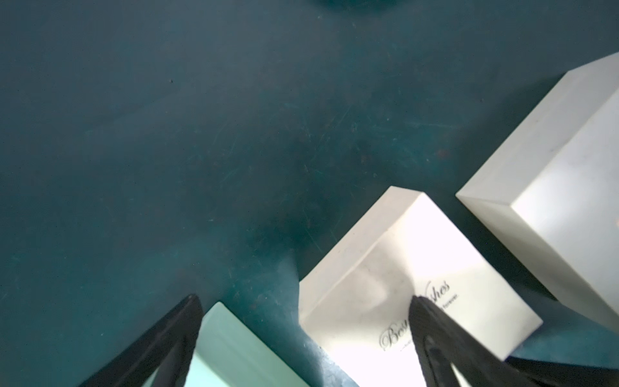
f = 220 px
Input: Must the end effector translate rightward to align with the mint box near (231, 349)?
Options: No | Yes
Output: No
